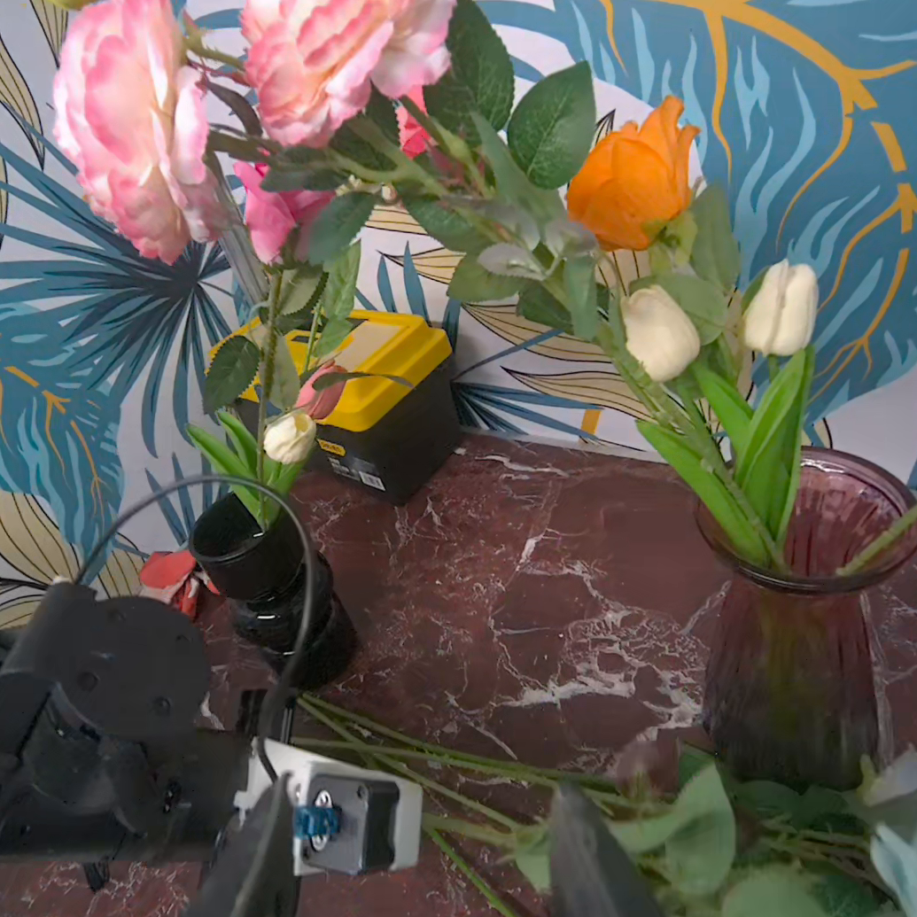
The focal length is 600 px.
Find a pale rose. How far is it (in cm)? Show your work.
Pixel: (345, 15)
Endpoints: (250, 46), (445, 46)
Size in pixels = 445 - 250 = 195 px
Physical size ~ 6.0 cm
Depth = focal length * physical size / size in pixels = 600 * 6.0 / 195 = 18.5 cm
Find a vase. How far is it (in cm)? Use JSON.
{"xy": [250, 557], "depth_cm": 49.8}
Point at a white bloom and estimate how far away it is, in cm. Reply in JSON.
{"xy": [781, 306], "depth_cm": 29.2}
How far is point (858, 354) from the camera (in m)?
0.542
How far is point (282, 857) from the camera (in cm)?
8.6
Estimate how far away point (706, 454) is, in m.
0.317
